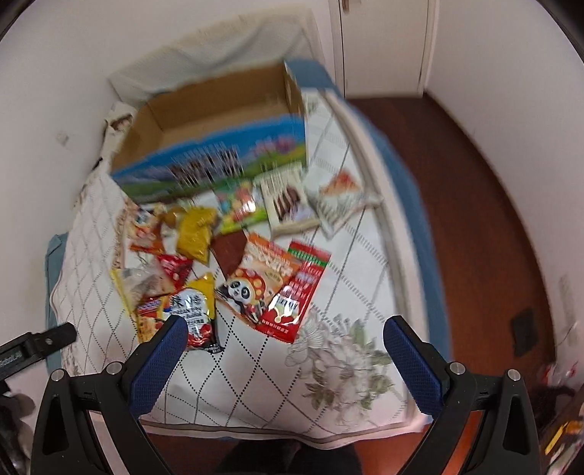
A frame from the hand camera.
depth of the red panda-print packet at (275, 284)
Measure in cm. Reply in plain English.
Close to 30.3 centimetres.

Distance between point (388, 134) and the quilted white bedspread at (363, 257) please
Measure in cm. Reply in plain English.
It's about 164.4 centimetres.

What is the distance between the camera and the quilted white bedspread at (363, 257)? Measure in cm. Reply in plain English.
The depth is 33.5 centimetres.

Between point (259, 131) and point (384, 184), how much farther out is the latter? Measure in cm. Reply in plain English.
5.2 centimetres.

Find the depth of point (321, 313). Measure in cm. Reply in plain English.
Somewhere near 29.9 centimetres.

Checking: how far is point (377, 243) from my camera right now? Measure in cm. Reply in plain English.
The camera is 34.2 centimetres from point (377, 243).

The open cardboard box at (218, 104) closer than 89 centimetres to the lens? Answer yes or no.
yes

